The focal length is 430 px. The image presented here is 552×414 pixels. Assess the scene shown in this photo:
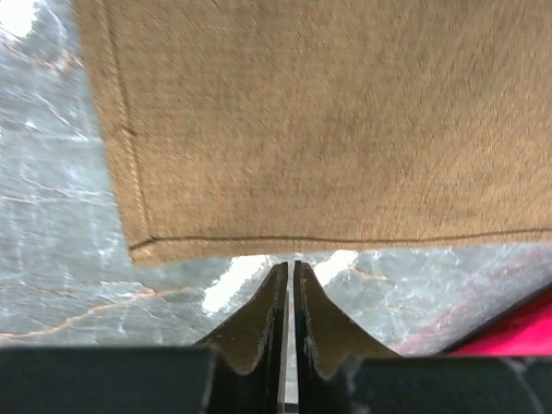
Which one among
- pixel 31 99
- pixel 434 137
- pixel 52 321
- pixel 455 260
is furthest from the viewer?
pixel 455 260

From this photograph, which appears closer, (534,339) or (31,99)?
(31,99)

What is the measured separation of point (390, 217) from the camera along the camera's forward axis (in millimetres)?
210

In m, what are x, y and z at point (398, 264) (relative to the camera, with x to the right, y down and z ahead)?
(0.071, 0.033, 0.245)

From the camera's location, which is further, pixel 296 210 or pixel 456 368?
pixel 296 210

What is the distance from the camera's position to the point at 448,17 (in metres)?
0.141

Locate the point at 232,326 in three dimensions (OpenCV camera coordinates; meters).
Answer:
(-0.009, 0.025, 0.090)

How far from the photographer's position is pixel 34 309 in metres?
0.219

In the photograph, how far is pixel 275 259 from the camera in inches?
8.72

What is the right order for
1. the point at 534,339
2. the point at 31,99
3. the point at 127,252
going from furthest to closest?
the point at 534,339 → the point at 127,252 → the point at 31,99

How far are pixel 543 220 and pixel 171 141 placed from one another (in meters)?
0.210

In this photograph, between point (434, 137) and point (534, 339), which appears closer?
point (434, 137)

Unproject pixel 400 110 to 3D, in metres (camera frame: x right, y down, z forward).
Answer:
(0.049, -0.037, 0.165)

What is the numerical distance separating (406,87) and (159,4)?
0.089m

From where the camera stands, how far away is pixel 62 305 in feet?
0.721

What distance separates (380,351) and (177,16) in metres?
0.109

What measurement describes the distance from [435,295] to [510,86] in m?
0.159

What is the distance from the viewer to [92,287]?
213mm

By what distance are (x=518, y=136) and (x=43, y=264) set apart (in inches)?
8.69

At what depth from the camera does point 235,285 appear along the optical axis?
0.233 metres

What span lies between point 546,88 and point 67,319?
253 millimetres

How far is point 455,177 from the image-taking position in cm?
19.7

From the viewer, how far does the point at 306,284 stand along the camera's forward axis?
0.120 meters
